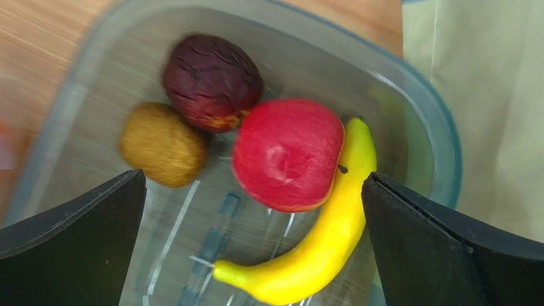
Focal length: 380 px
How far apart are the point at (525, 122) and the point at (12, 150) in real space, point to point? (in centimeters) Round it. 36 cm
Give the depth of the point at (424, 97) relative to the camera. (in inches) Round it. 9 in
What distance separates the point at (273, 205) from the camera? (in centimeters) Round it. 25 cm
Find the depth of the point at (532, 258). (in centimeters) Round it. 7 cm
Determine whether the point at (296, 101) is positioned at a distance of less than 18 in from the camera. yes
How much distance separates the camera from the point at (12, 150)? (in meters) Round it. 0.30 m
